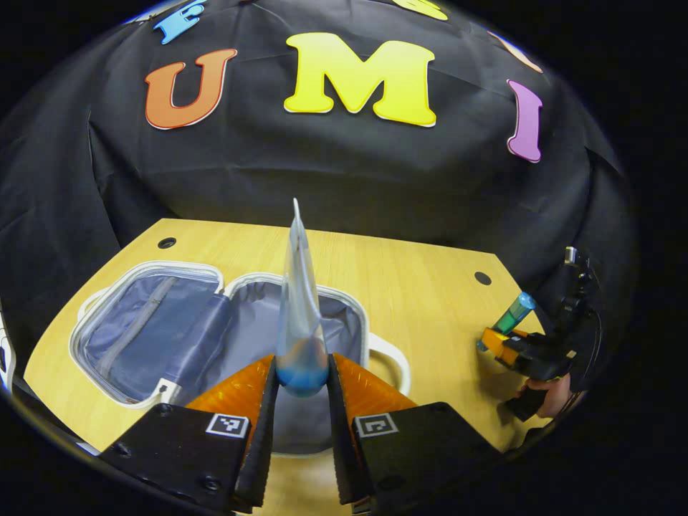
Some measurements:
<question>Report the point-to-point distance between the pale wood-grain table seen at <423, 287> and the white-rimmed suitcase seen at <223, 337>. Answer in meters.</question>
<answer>about 0.394 metres</answer>
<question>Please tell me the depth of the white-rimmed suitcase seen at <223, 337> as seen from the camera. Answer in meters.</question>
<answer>about 0.253 metres</answer>
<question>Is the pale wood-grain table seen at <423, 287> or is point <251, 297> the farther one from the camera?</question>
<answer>the pale wood-grain table seen at <423, 287></answer>
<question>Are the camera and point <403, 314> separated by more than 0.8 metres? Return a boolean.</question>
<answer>false</answer>
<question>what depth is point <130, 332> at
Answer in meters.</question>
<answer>about 0.203 metres</answer>
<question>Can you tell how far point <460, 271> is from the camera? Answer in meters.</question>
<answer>about 0.527 metres</answer>
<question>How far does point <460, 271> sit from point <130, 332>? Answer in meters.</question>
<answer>about 0.692 metres</answer>
